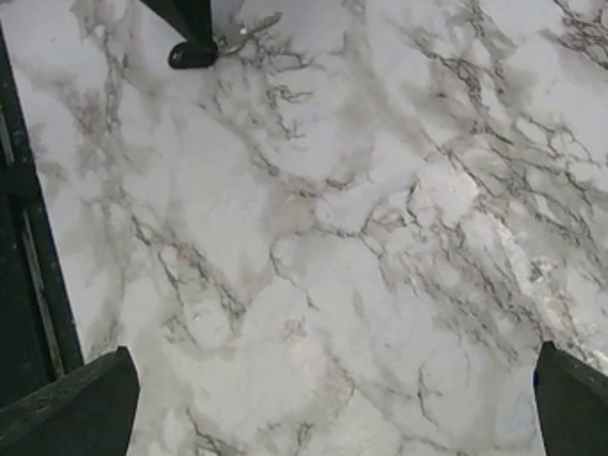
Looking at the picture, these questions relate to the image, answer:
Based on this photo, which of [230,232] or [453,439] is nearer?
[453,439]

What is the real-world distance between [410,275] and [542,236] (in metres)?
0.075

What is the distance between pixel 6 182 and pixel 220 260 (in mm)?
230

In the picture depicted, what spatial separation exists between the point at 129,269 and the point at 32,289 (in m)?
0.089

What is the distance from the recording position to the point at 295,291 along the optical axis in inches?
16.46

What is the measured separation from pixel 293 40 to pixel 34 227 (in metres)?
0.241

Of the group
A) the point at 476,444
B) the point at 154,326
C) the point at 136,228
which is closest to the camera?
the point at 476,444

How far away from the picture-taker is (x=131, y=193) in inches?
20.16

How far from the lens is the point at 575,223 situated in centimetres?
36.0

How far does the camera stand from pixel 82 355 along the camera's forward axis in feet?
1.556

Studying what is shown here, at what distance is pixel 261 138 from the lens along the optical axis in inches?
18.87

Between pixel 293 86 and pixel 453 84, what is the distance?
4.47 inches

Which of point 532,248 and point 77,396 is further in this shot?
point 532,248

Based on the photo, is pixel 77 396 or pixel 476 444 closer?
pixel 77 396

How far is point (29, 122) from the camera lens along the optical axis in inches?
23.49

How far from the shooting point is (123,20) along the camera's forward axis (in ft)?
1.954

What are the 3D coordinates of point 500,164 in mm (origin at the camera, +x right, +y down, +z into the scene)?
(111, -36, 393)

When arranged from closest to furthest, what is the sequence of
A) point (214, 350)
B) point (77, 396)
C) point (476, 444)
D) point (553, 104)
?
point (77, 396) < point (476, 444) < point (553, 104) < point (214, 350)

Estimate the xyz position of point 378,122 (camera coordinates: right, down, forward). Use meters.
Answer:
(0.047, -0.066, 0.442)

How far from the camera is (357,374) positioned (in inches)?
14.91

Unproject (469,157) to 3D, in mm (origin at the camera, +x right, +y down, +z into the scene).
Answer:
(96, -41, 403)

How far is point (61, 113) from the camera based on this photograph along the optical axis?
583mm

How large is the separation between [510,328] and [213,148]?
24.5cm
